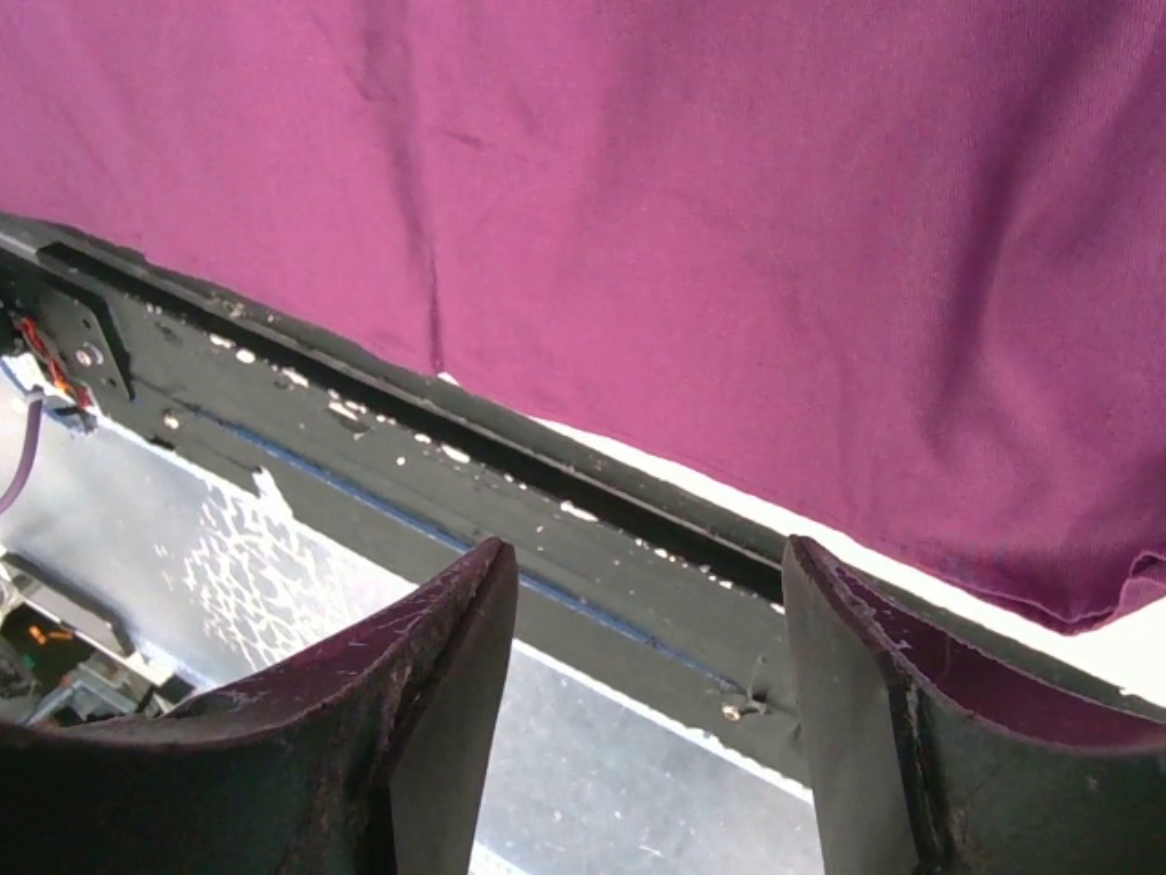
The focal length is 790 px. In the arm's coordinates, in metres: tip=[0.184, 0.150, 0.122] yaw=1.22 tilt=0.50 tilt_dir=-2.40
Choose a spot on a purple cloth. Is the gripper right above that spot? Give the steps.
Purple cloth: pixel (971, 265)
Spot straight below the gripper: (817, 308)
Offset right in the picture ≈ 0.039 m
Offset up in the picture ≈ 0.023 m
Picture right, in the arm's axes = (cos(yaw), sin(yaw)) = (cos(1.22), sin(1.22)) = (0.344, 0.939)
Picture up, in the arm's axes = (-sin(yaw), cos(yaw)) = (-0.939, 0.344)
Move = offset right × picture right + offset up × picture up = 0.039 × (0.344, 0.939) + 0.023 × (-0.939, 0.344) = (-0.008, 0.045) m
Goal = tip + move = (0.184, 0.150) + (-0.008, 0.045) = (0.176, 0.195) m
Distance to move = √((-0.008)² + 0.045²) = 0.046 m
Lined up (within 0.02 m)? 0.046 ≥ 0.02, so no
